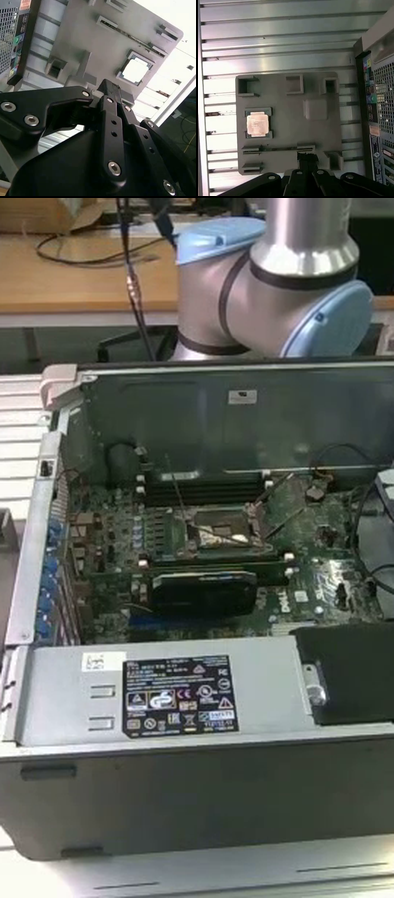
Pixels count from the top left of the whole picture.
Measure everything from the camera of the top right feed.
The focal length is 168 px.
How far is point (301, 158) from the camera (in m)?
0.157
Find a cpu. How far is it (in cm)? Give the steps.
Pixel: (257, 123)
Edges: (257, 112), (258, 136)
Size in the image = √((258 − 257)² + (136 − 112)²) = 24 px
True size ≈ 4.9 cm
Depth = focal length × true size / size in the image = 168 × 4.9 / 24 = 34.3 cm
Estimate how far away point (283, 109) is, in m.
0.351
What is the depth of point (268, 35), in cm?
36.6
